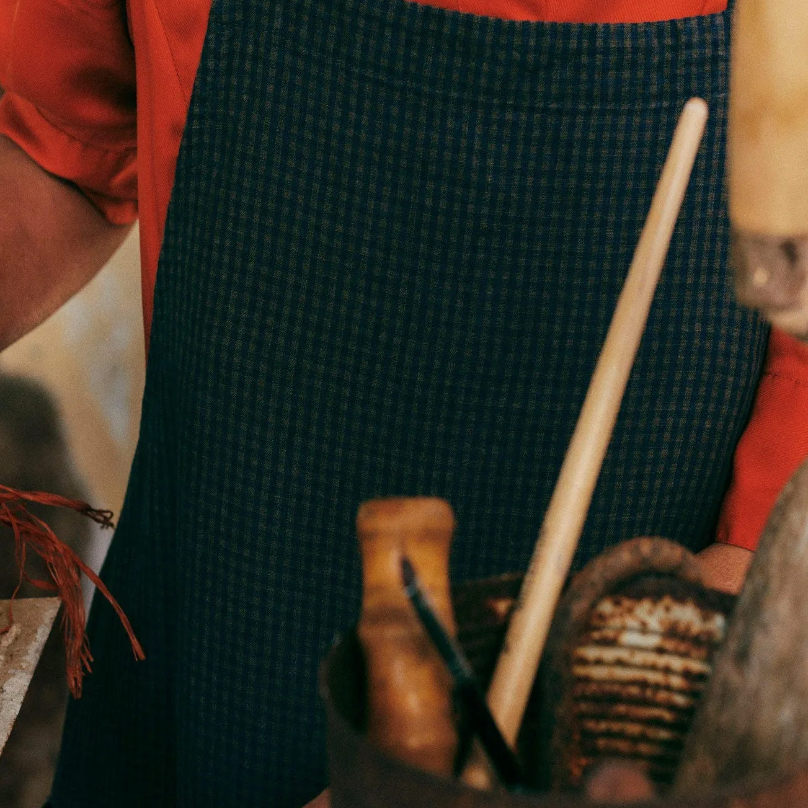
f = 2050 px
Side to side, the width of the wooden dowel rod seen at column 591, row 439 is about 1.4 cm.
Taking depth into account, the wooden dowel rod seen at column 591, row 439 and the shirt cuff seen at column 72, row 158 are 72.9 cm apart.
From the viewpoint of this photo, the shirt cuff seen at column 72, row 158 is 142.4 cm away.
